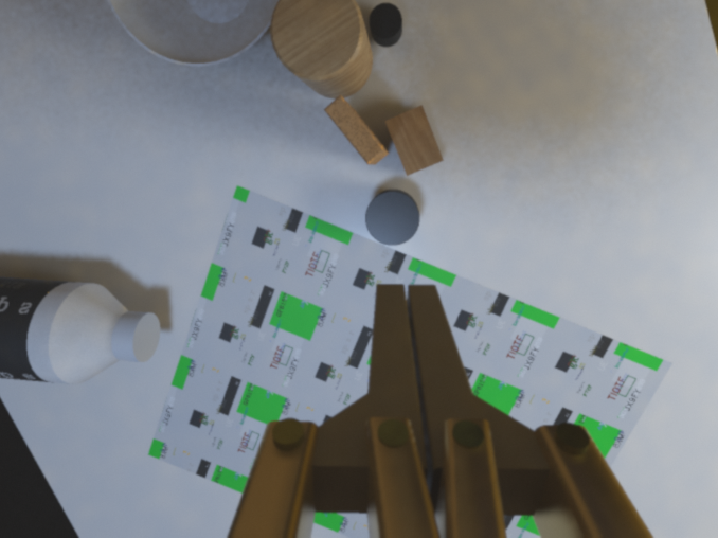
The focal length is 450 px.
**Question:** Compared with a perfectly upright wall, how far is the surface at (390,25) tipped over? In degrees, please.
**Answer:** 90

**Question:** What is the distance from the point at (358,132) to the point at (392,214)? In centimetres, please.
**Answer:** 6

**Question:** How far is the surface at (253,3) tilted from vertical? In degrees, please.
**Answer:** 50

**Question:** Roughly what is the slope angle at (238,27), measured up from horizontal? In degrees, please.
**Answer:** 41

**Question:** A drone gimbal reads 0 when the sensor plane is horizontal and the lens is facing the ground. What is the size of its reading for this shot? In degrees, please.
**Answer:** 14

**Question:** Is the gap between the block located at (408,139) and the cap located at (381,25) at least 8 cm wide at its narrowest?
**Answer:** no

